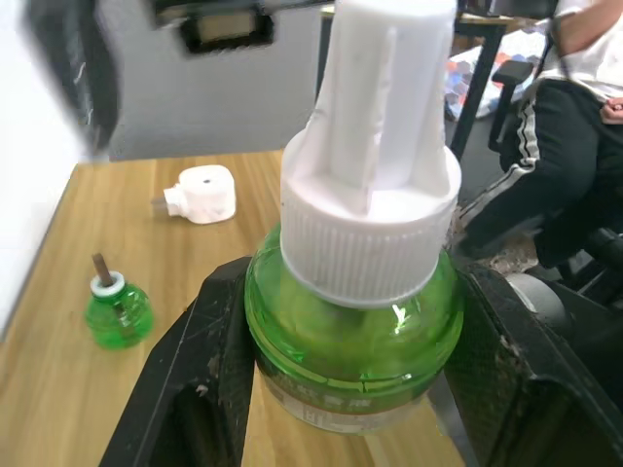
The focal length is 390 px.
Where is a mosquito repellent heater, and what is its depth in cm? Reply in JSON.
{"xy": [201, 194], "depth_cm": 36.9}
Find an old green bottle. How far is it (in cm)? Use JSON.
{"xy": [117, 309], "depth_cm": 24.8}
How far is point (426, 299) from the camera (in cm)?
6.6
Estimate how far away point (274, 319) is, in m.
0.066
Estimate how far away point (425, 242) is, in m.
0.057
